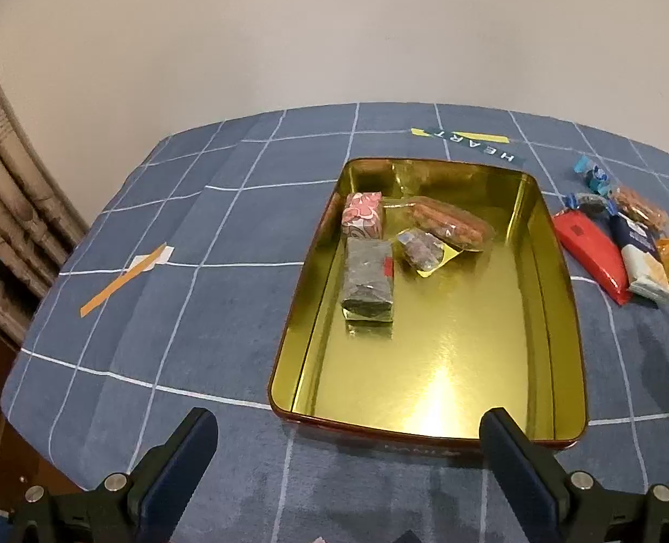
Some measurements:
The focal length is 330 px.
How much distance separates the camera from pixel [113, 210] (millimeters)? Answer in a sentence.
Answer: By my estimate, pixel [113, 210] is 436 mm from the camera.
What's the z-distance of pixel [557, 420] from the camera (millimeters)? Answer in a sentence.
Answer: Pixel [557, 420] lies at roughly 158 mm from the camera.
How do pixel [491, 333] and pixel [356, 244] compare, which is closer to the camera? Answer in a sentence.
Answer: In the comparison between pixel [491, 333] and pixel [356, 244], the closer to the camera is pixel [491, 333].
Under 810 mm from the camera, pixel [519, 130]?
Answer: Yes
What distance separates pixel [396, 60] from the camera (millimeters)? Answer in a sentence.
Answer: Along the camera's viewing axis, pixel [396, 60] is 442 mm out.
